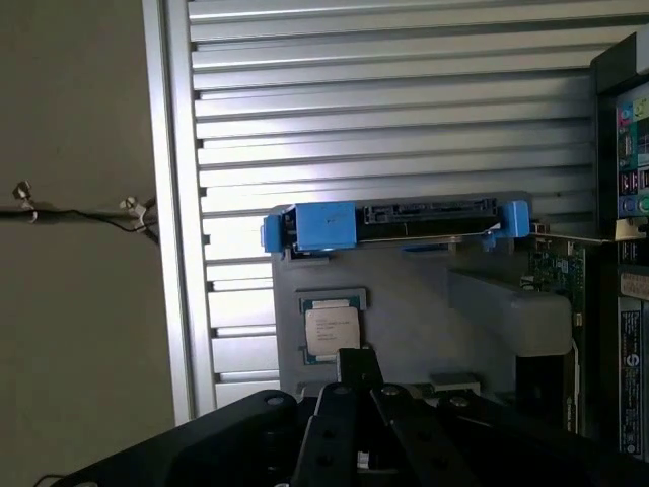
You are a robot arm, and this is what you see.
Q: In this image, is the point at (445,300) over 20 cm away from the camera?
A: yes
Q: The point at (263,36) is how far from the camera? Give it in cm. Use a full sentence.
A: The point at (263,36) appears at a camera distance of 32.2 cm.
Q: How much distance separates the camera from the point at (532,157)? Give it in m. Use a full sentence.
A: The point at (532,157) appears at a camera distance of 0.328 m.
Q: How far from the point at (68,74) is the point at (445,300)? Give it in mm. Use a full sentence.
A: As the crow flies, the point at (445,300) to the point at (68,74) is 1246 mm.
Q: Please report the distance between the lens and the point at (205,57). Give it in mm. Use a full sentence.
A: The estimated depth of the point at (205,57) from the camera is 323 mm.
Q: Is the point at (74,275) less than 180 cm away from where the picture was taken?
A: yes
